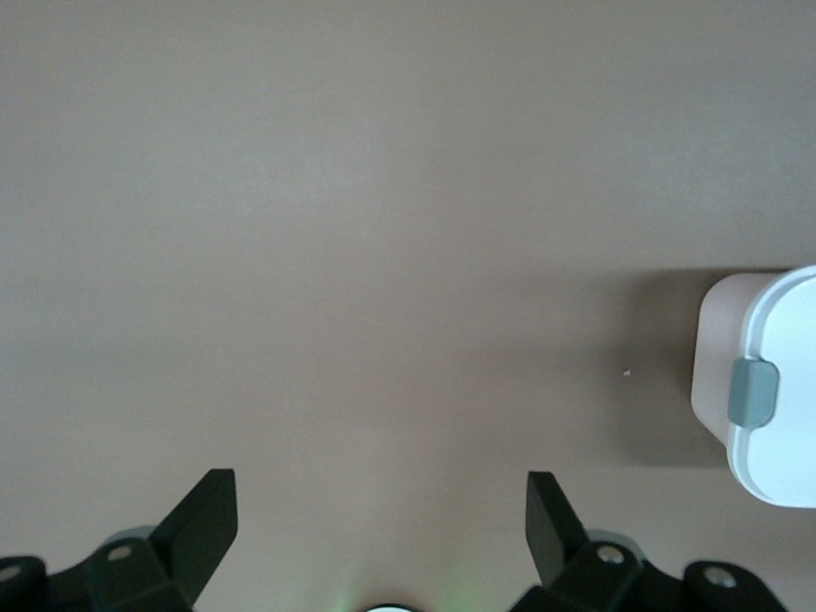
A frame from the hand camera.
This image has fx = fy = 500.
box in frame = true
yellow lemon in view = false
